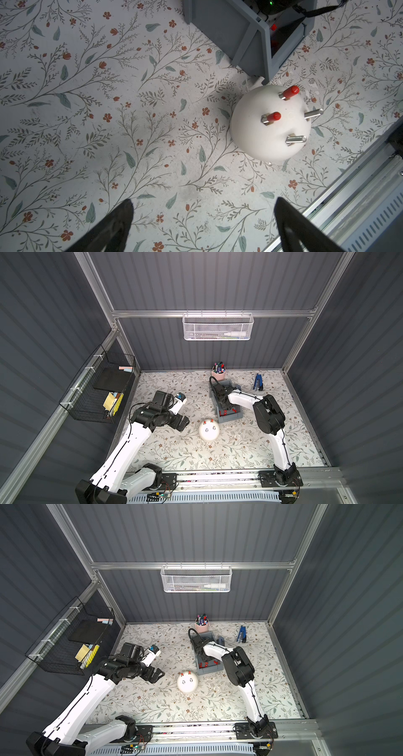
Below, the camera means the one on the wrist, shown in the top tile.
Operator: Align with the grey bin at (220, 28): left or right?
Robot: right
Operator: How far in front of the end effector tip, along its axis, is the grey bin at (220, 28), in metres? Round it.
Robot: 0.25 metres
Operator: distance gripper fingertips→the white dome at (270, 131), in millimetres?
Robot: 138 millimetres
